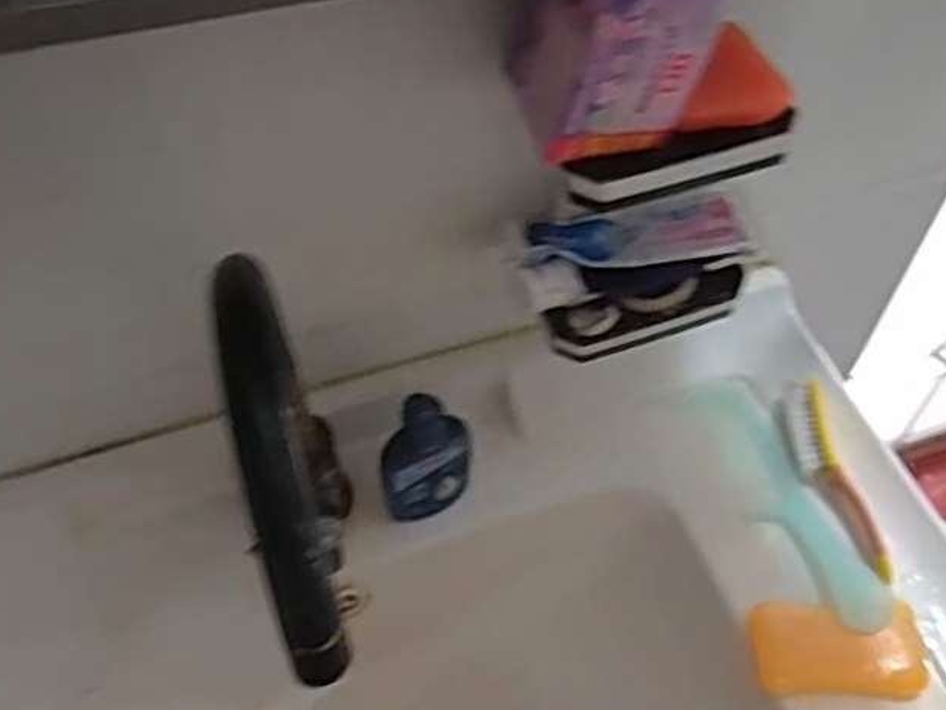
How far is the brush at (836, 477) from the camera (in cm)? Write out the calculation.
Edges: (803, 382), (886, 583)
True size across the line of sight ≈ 15.3 cm
Size in the image = √((886 − 803)² + (583 − 382)²) = 217 px
Focal length ≈ 930 px
Depth = focal length × true size ÷ size in the image = 930 × 15.3 ÷ 217 = 65.6 cm
